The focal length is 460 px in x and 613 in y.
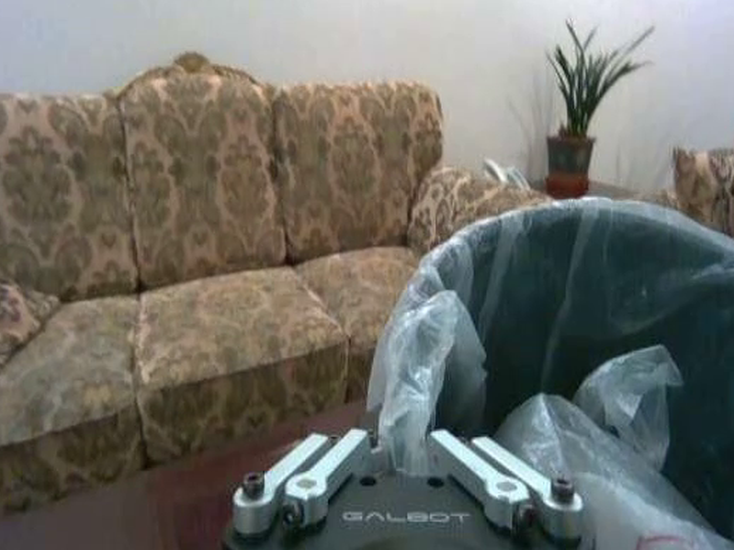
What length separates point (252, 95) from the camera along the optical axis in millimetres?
1783

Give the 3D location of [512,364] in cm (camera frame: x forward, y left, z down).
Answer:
(28.9, -9.2, 4.2)

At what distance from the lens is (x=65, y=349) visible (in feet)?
4.19

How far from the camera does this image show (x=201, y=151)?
1701 millimetres

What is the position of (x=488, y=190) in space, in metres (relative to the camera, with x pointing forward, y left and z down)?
(1.731, -0.457, -0.240)

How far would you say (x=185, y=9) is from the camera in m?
1.86

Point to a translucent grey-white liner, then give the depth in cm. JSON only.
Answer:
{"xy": [574, 338], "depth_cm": 28.1}

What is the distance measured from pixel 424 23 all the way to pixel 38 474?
2080mm

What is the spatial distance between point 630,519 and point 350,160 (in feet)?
5.82

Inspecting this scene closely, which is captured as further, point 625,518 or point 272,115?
point 272,115

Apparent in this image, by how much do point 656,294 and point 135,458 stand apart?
3.974 feet

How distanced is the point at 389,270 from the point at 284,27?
3.198 feet

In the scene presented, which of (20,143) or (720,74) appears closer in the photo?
(20,143)

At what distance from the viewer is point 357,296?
154.7cm

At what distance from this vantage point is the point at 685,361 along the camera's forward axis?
10.05 inches

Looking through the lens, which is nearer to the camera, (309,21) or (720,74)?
(309,21)

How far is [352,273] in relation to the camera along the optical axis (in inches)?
67.58

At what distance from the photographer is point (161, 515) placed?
0.73 meters
